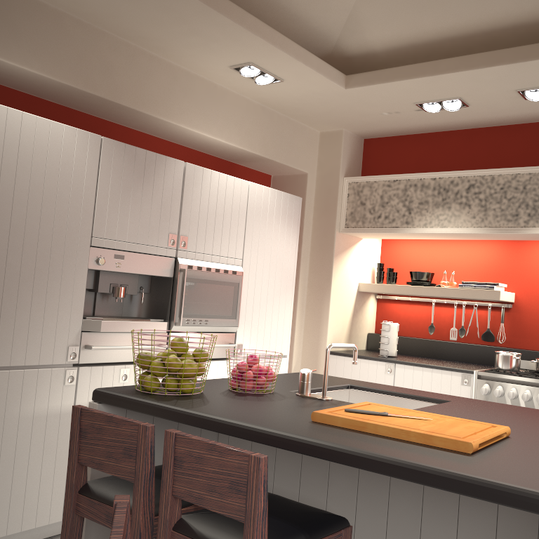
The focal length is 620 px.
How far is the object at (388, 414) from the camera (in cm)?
214.1
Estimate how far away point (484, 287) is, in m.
5.355
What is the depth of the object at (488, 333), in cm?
549.9
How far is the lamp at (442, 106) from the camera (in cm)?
472.2
